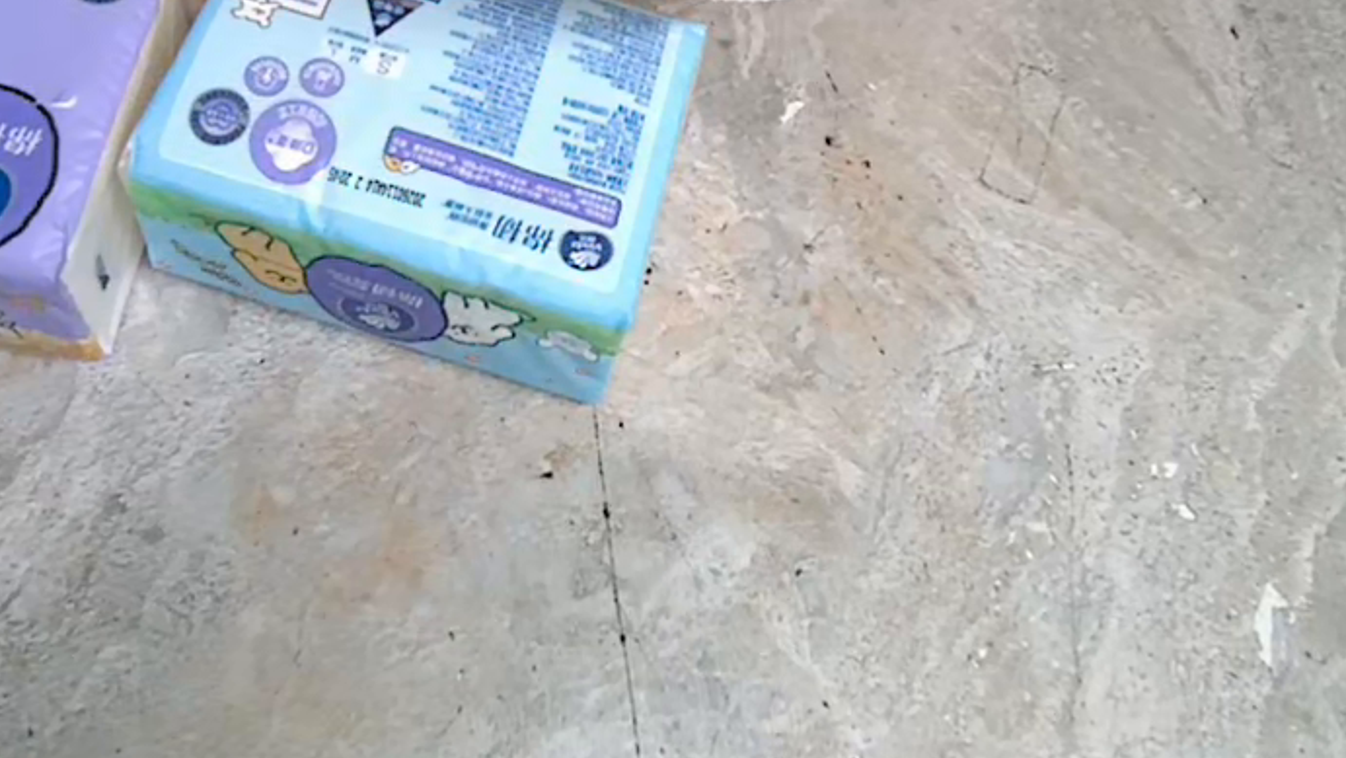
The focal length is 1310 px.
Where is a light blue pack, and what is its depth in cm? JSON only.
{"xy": [417, 117], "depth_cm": 35.4}
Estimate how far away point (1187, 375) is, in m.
0.416
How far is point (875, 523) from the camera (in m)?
0.378
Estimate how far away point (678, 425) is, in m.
0.384
